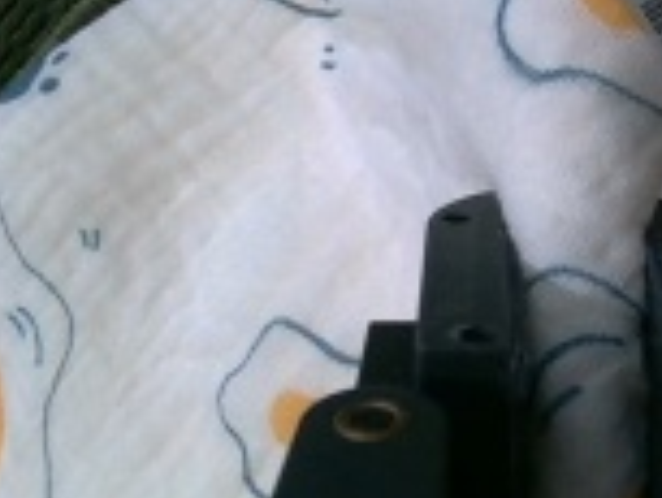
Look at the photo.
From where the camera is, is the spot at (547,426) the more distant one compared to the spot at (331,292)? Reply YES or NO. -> NO.
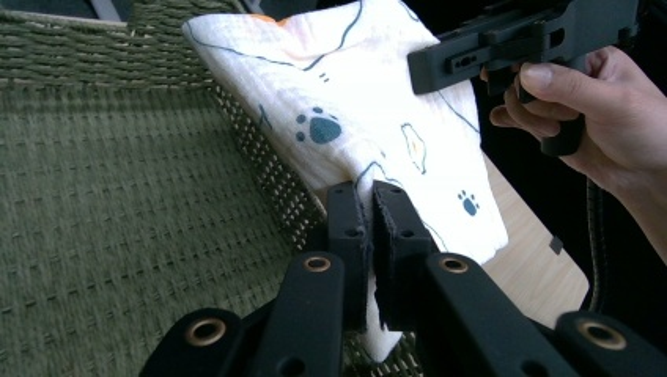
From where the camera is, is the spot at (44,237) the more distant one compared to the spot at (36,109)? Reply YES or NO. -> NO.
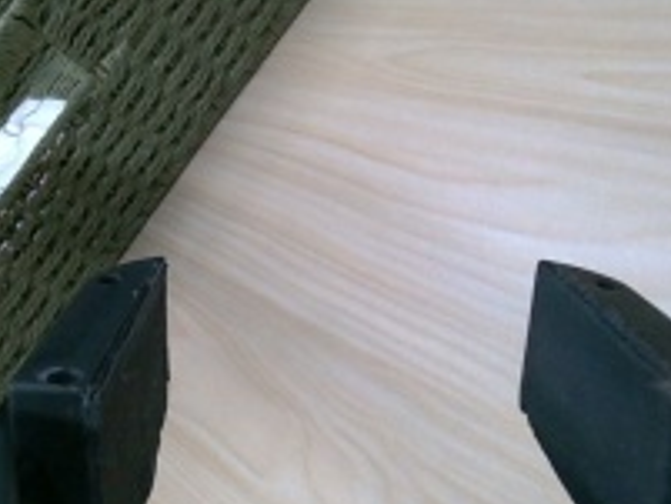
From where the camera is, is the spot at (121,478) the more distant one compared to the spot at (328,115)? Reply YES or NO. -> NO.
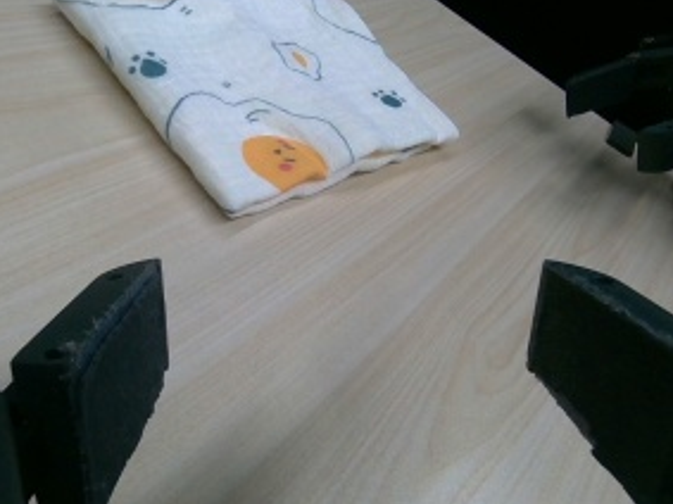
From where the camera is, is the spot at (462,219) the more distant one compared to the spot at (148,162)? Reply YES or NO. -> YES.
